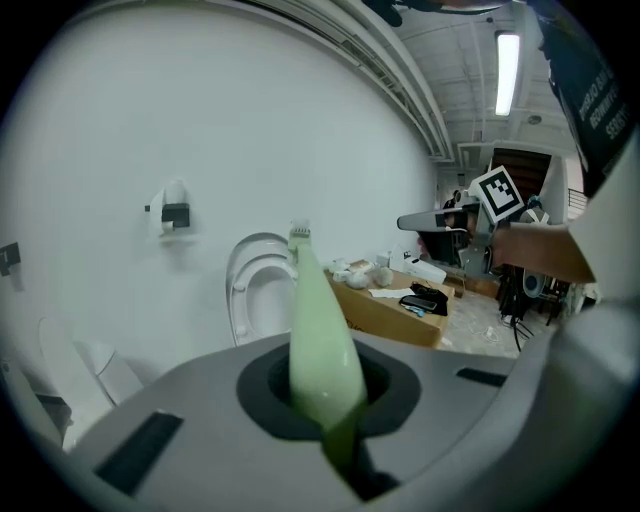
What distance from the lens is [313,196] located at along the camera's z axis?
888mm

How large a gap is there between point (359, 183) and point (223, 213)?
0.992m

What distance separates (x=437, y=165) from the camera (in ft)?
9.664

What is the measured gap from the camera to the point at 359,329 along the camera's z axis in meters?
0.754

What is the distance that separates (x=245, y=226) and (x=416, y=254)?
2.822 m

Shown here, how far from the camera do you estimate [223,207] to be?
592 millimetres

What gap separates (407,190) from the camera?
1.796m

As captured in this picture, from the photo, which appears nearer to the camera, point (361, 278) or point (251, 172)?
point (251, 172)

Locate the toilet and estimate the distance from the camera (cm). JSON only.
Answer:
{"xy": [252, 290], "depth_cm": 56.7}

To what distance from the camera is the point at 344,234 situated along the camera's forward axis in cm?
113.0

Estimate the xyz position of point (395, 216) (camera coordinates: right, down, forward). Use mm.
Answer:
(868, -433, 1651)

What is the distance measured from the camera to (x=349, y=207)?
111.0 cm

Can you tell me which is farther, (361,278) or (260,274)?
(361,278)

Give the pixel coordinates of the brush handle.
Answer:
[318, 340]

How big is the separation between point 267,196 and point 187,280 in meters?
0.551

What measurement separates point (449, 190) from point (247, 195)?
4866mm

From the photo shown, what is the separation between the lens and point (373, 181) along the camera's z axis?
4.106 ft

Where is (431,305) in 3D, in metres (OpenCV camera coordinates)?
(0.518, 0.248, 0.602)

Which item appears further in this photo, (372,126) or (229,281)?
(372,126)
